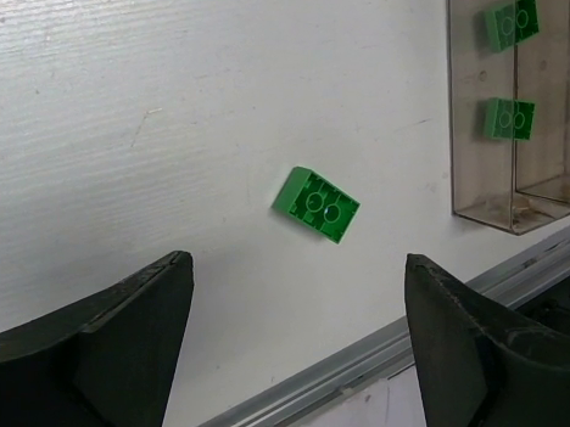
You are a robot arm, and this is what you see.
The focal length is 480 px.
Drawing a vertical divider line midway between the green lego at column 513, row 22 and the green brick at column 307, row 198, which side of it is the green brick at column 307, row 198 on, left or right? Format: JSON
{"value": "left"}
If you widened the canvas to add room next to the green brick at column 307, row 198 on the side away from the green lego at column 513, row 22, which edge would you extend, left or right? Format: JSON
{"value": "left"}
